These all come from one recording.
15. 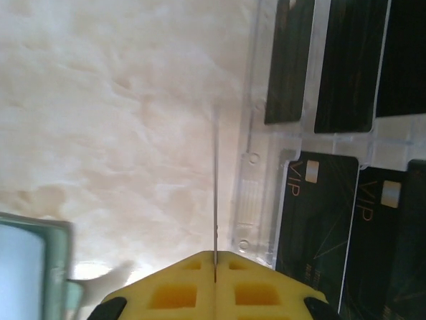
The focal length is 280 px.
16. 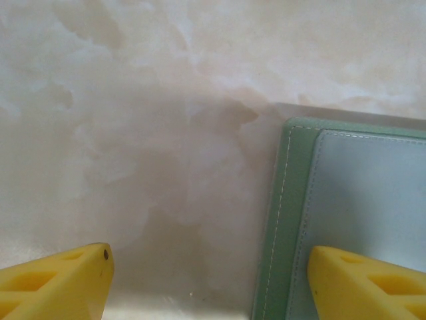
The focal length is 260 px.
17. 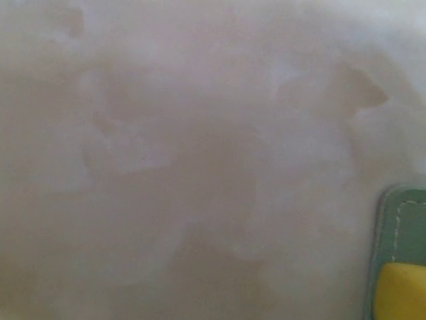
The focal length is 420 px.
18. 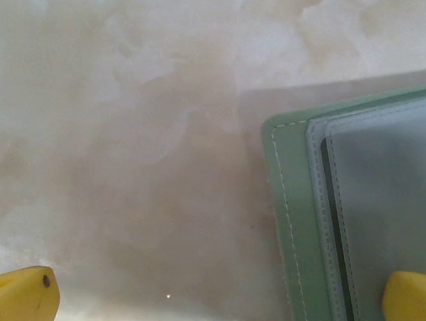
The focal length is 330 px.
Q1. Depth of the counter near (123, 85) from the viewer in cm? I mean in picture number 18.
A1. Roughly 10.9 cm.

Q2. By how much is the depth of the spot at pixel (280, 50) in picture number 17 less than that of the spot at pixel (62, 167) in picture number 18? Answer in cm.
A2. 2.0 cm.

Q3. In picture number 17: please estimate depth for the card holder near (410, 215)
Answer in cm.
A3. Roughly 10.1 cm.

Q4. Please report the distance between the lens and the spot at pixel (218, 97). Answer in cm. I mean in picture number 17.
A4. Roughly 9.2 cm.

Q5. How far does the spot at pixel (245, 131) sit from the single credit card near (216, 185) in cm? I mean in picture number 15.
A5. Roughly 4.4 cm.

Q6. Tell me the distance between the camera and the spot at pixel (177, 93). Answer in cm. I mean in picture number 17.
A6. Roughly 9.1 cm.

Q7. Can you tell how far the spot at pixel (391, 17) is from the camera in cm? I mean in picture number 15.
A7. Roughly 12.5 cm.

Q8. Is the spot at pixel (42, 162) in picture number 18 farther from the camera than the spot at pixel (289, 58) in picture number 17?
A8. Yes.

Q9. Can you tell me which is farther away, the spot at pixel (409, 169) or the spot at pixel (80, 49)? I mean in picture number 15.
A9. The spot at pixel (80, 49).

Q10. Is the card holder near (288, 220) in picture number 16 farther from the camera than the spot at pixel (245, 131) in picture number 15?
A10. No.

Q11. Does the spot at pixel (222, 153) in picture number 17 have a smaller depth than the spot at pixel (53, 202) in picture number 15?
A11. Yes.

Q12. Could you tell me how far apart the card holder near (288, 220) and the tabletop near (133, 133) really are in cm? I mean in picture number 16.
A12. Roughly 6.5 cm.

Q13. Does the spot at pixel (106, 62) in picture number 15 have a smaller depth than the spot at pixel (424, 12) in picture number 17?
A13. No.

